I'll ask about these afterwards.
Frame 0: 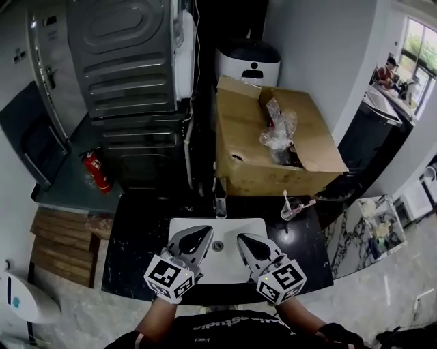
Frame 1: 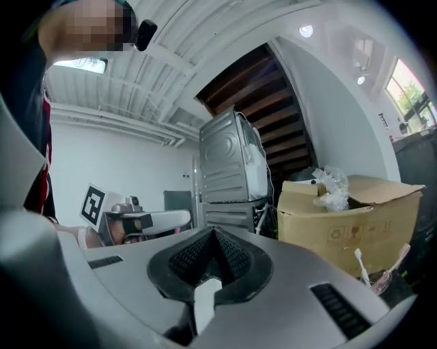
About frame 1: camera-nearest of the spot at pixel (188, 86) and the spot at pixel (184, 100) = the spot at pixel (188, 86)
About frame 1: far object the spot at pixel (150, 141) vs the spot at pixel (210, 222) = the spot at pixel (150, 141)
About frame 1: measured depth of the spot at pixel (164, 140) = 214 cm
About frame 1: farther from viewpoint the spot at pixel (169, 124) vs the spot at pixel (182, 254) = the spot at pixel (169, 124)
